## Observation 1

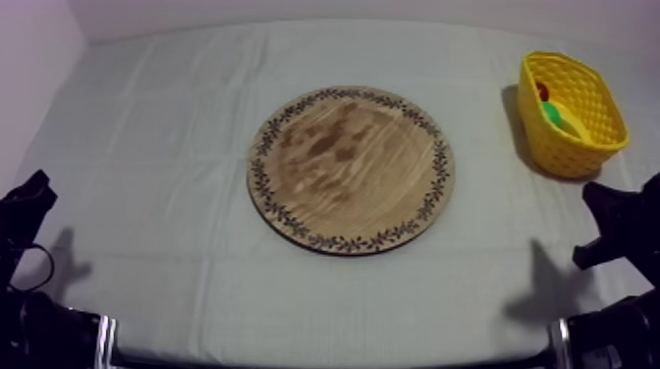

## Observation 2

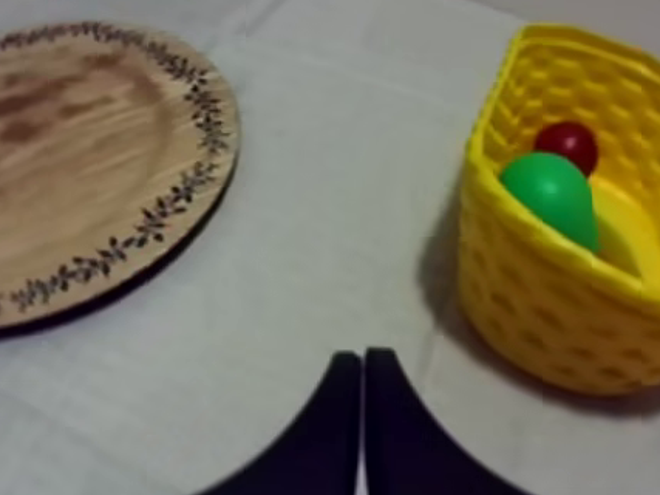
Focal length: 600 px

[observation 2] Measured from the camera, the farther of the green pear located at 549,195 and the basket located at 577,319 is the green pear.
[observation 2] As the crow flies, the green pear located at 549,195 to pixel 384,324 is 117 millimetres.
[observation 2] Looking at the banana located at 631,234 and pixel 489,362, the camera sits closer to pixel 489,362.
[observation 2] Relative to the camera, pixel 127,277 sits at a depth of 296 millimetres.
